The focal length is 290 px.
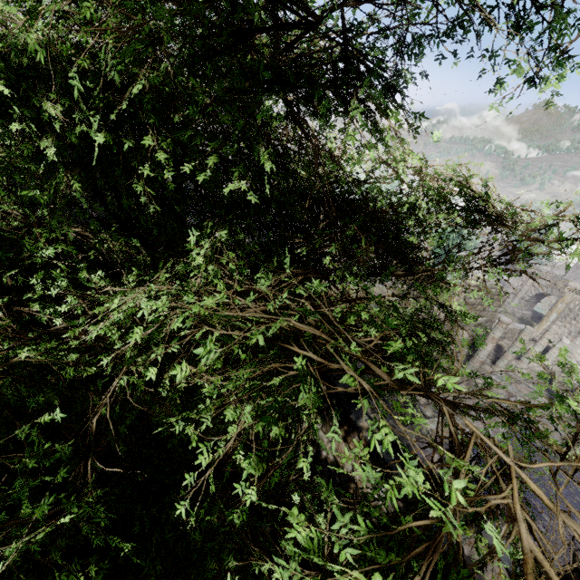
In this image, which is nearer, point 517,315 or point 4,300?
point 4,300

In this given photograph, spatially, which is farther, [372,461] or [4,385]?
[372,461]

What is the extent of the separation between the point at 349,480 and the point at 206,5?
6.59m

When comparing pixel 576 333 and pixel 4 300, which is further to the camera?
pixel 576 333

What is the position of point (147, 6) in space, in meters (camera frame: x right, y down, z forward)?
(-0.86, -1.71, 1.75)

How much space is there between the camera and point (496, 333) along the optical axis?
15.3m

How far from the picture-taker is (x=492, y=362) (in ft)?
62.8

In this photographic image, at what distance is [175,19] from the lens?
2.03 meters

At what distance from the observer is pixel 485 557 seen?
1.11 metres

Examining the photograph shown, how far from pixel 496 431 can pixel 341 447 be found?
11395mm

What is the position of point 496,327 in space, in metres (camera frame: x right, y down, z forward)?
(10.90, 1.99, 15.33)

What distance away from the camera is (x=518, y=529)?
3.51 ft

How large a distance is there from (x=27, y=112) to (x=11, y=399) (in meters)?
2.35

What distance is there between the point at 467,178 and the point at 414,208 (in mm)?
1207

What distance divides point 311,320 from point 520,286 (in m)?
44.1

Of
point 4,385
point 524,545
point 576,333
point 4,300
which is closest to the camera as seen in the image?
point 524,545

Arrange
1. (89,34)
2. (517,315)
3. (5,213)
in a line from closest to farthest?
(89,34)
(5,213)
(517,315)

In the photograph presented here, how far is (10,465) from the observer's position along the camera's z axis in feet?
6.91

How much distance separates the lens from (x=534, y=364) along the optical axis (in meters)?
21.0

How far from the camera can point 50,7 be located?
1489 millimetres

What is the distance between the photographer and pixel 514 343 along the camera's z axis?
17.5m

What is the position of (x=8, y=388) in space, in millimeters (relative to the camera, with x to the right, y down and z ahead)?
(-2392, 836, 2465)

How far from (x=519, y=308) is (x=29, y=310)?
149 ft
